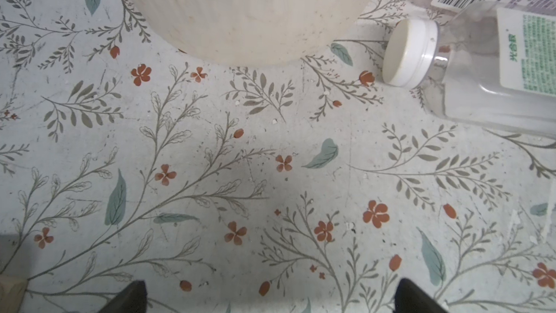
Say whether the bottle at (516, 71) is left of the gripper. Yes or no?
no
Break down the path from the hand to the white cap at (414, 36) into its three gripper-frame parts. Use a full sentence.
From the current fingertip position, the white cap at (414, 36) is reached by moving 86 mm to the right, 77 mm up and 99 mm forward.
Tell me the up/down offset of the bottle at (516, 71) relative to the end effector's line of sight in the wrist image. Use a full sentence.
The TCP, moving up or down in the tool frame to center on the bottle at (516, 71), needs to go 61 mm up.
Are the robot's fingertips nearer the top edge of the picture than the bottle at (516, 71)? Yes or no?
No.
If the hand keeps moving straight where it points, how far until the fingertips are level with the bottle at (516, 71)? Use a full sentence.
The approach-axis offset between the TCP and the bottle at (516, 71) is 86 mm.
